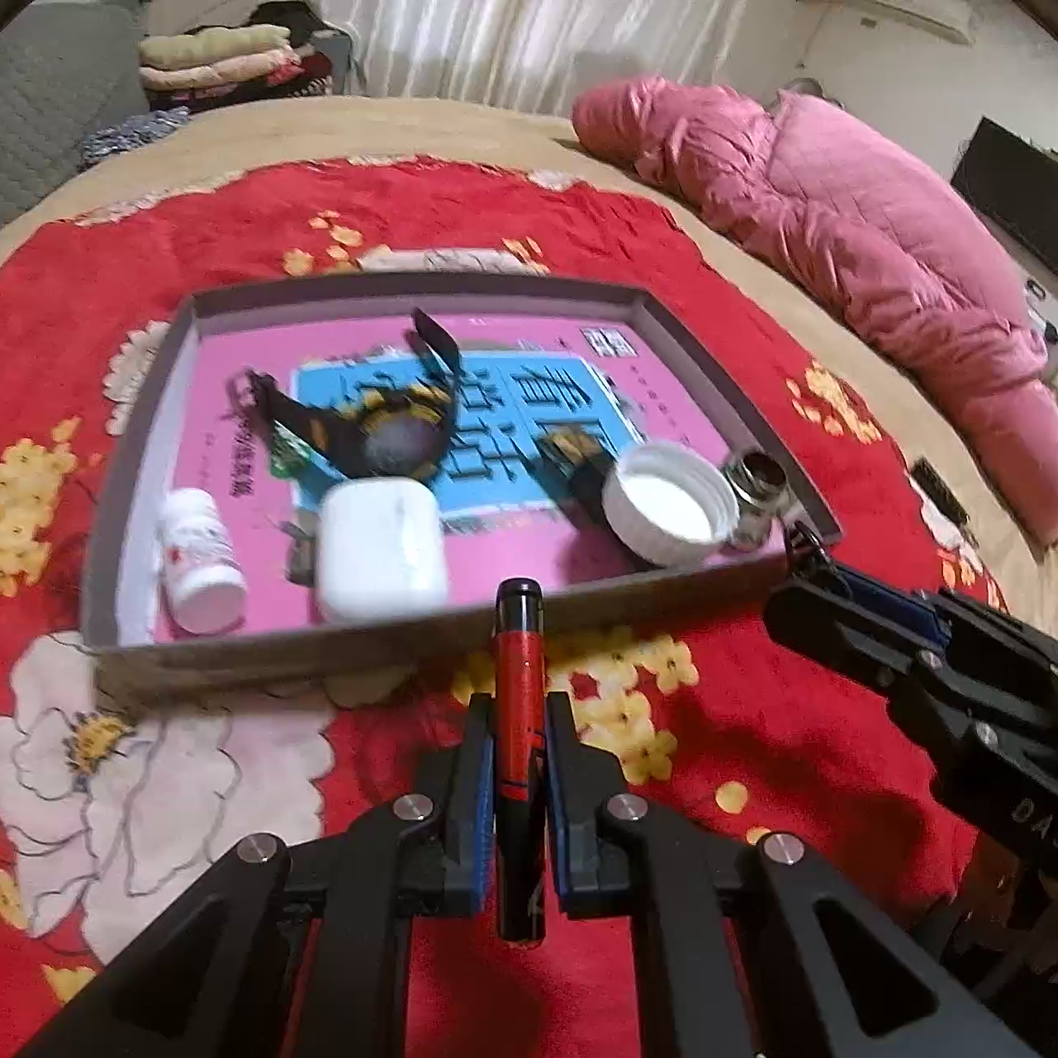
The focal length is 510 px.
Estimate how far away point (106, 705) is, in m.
0.12
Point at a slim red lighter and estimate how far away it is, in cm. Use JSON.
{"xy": [520, 686], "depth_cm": 10.4}
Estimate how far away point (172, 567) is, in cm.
13.3
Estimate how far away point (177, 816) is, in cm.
12.0
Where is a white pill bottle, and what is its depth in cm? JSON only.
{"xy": [202, 562], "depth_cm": 13.5}
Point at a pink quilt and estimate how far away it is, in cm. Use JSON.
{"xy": [859, 215], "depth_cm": 51.8}
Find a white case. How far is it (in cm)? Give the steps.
Position in the image: (380, 550)
Edges: (314, 555), (444, 542)
Apparent size = sqrt((444 - 314)^2 + (555 - 542)^2) = 131 px
Physical size ≈ 4.4 cm
Depth = focal length * physical size / apparent size = 510 * 4.4 / 131 = 17.1 cm
